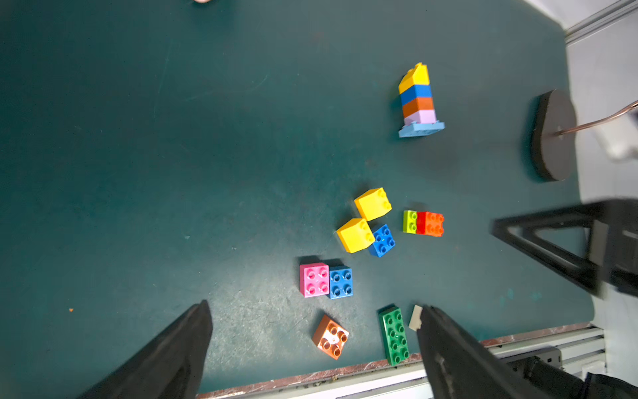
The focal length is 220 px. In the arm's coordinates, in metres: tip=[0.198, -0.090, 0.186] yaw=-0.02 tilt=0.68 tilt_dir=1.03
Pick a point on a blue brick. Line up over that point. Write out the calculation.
Blue brick: pixel (340, 272)
Going straight down, the gripper lands at: (259, 257)
Offset right in the image ~ 0.094 m
Offset up in the image ~ -0.019 m
Image right, in the arm's axes = (cos(yaw), sin(yaw)) = (cos(-0.02), sin(-0.02)) = (1.000, -0.020)
Image up, in the arm's axes = (-sin(yaw), cos(yaw)) = (0.020, 1.000)
Move = offset right * image right + offset up * image up = 0.094 * (1.000, -0.020) + (-0.019) * (0.020, 1.000) = (0.094, -0.021) m
Goal = tip + move = (0.198, -0.090) + (0.094, -0.021) = (0.292, -0.111) m
Length of the move = sqrt(0.094**2 + (-0.021)**2) = 0.096 m
Lined up before the move (within 0.02 m)? 0.096 >= 0.02, so no
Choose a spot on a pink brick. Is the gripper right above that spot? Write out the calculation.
Pink brick: pixel (313, 273)
Going straight down, the gripper lands at: (259, 257)
Offset right in the image ~ 0.059 m
Offset up in the image ~ -0.018 m
Image right, in the arm's axes = (cos(yaw), sin(yaw)) = (cos(-0.02), sin(-0.02)) = (1.000, -0.020)
Image up, in the arm's axes = (-sin(yaw), cos(yaw)) = (0.020, 1.000)
Move = offset right * image right + offset up * image up = 0.059 * (1.000, -0.020) + (-0.018) * (0.020, 1.000) = (0.059, -0.019) m
Goal = tip + move = (0.198, -0.090) + (0.059, -0.019) = (0.257, -0.109) m
Length of the move = sqrt(0.059**2 + (-0.019)**2) = 0.062 m
Lined up (within 0.02 m)? 0.062 >= 0.02, so no
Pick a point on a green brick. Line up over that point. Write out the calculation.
Green brick: pixel (390, 318)
Going straight down, the gripper lands at: (259, 257)
Offset right in the image ~ 0.174 m
Offset up in the image ~ -0.084 m
Image right, in the arm's axes = (cos(yaw), sin(yaw)) = (cos(-0.02), sin(-0.02)) = (1.000, -0.020)
Image up, in the arm's axes = (-sin(yaw), cos(yaw)) = (0.020, 1.000)
Move = offset right * image right + offset up * image up = 0.174 * (1.000, -0.020) + (-0.084) * (0.020, 1.000) = (0.172, -0.087) m
Goal = tip + move = (0.198, -0.090) + (0.172, -0.087) = (0.370, -0.177) m
Length of the move = sqrt(0.172**2 + (-0.087)**2) = 0.193 m
Lined up before the move (within 0.02 m)? 0.193 >= 0.02, so no
